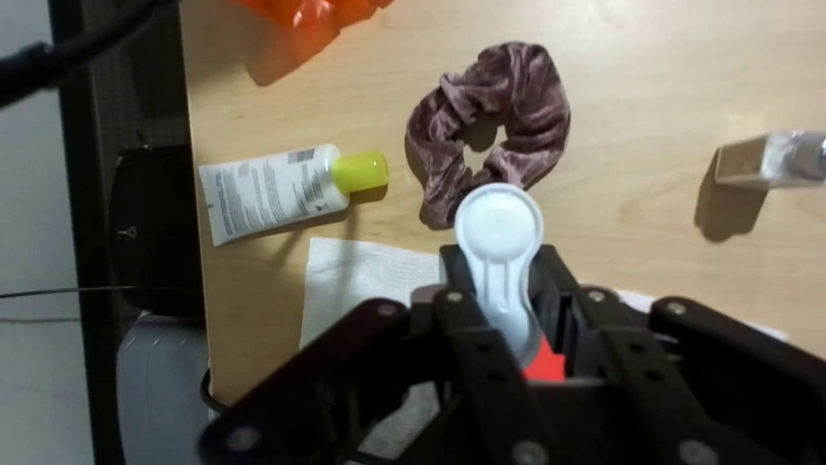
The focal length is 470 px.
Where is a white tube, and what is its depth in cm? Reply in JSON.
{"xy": [268, 194], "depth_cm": 29.0}
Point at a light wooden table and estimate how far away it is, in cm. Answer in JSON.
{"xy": [645, 84], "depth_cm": 27.3}
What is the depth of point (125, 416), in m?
0.965
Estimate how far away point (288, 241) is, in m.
0.311
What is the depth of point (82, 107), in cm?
112.2
